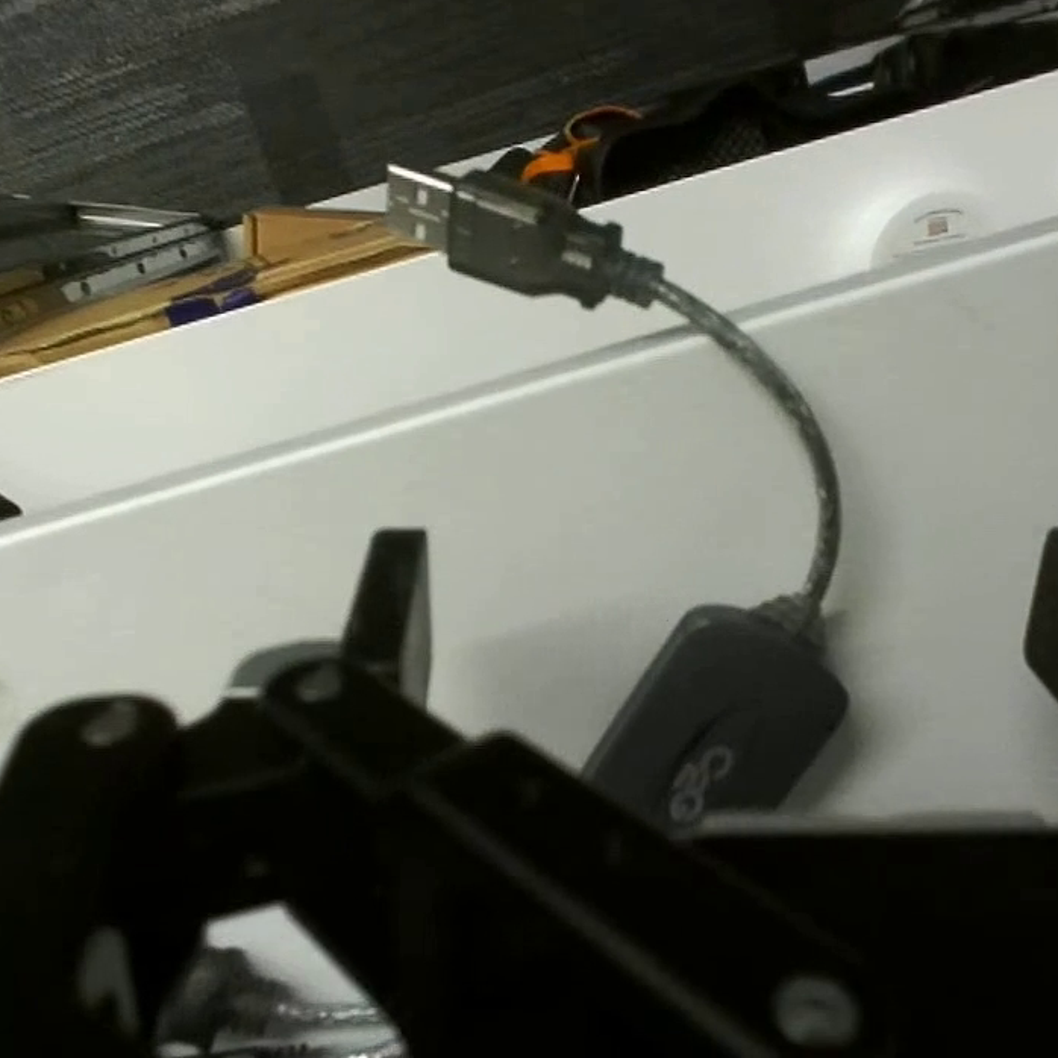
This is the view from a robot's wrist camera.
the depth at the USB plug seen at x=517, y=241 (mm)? approx. 182 mm
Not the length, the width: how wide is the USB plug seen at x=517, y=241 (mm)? approx. 17 mm
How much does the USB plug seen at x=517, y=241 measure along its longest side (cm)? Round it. approx. 5 cm
